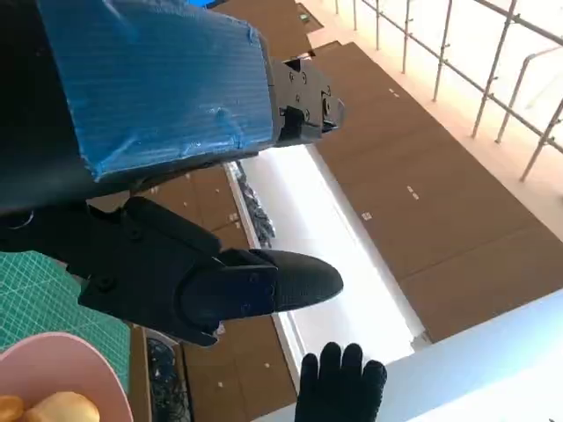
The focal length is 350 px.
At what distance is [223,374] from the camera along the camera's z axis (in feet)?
5.57

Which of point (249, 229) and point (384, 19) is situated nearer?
point (249, 229)

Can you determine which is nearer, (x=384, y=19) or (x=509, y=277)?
(x=509, y=277)

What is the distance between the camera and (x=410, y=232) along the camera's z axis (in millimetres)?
1922

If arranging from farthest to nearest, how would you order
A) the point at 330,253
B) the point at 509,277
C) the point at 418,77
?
the point at 418,77
the point at 330,253
the point at 509,277

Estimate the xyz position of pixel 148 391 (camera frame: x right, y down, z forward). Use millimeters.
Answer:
(-544, 735, 1407)

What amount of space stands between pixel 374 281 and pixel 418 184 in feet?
2.12

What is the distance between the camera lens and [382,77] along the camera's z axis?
2.71 meters

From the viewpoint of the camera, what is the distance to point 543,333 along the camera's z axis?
0.90 m

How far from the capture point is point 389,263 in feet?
6.10

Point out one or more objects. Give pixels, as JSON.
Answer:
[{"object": "roll", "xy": [62, 410]}]

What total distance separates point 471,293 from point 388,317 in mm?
437

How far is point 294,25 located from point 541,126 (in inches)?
99.89

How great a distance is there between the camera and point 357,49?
3.00 metres

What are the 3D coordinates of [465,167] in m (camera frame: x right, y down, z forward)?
(1.112, -0.274, 2.057)

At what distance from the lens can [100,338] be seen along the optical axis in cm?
51.6

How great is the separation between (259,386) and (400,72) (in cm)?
298.2

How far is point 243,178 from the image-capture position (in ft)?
9.12
